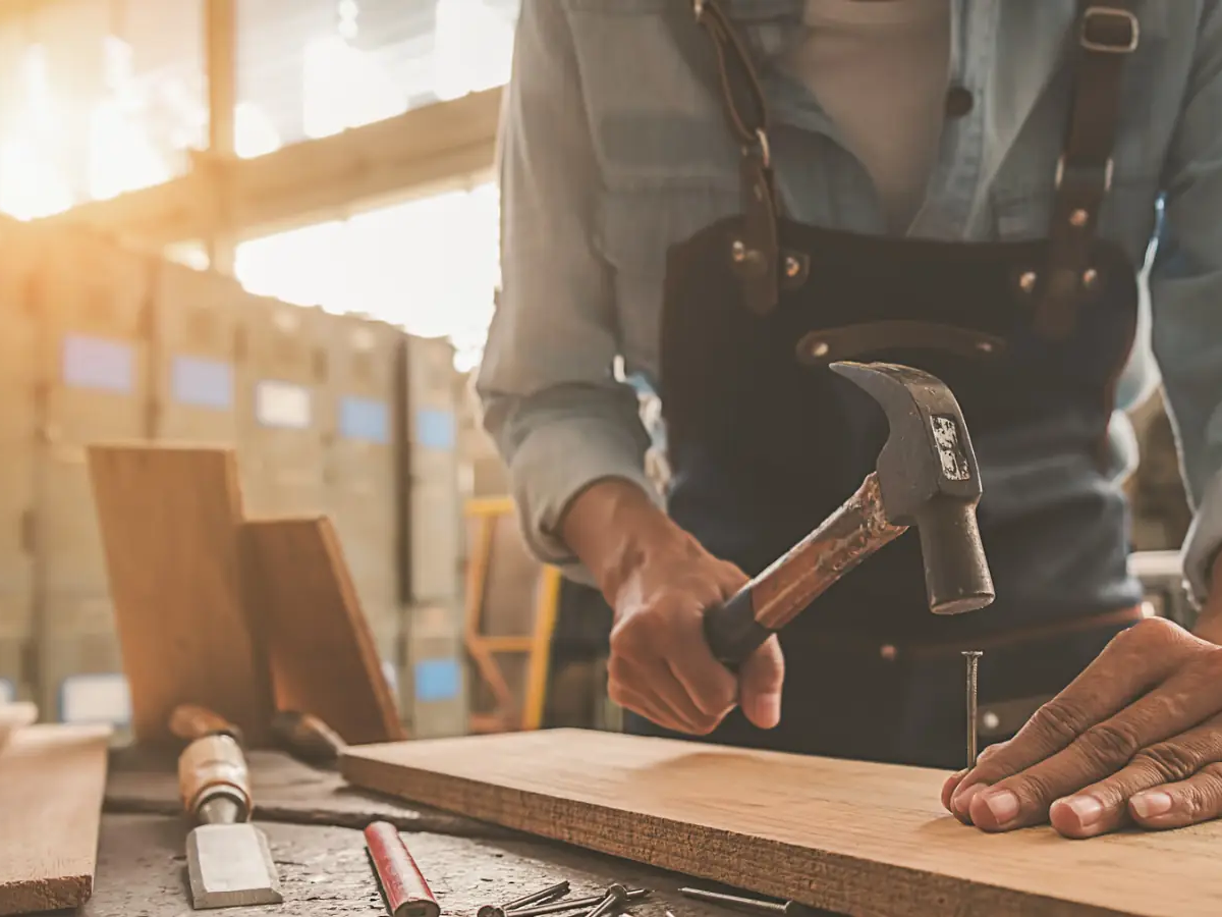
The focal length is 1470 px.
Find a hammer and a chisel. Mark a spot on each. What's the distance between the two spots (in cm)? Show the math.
Hammer: at (880, 516), depth ≈ 69.9 cm
Chisel: at (221, 816), depth ≈ 80.0 cm
Gap across the image ≈ 38.6 cm
Depth gap = 80.0 - 69.9 = 10.1 cm
Total distance = sqrt(gap across the image^2 + depth gap^2) = sqrt(38.6^2 + 10.1^2) = 39.9 cm
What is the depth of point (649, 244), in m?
1.017
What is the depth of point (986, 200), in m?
0.955
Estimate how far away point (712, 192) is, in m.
0.989
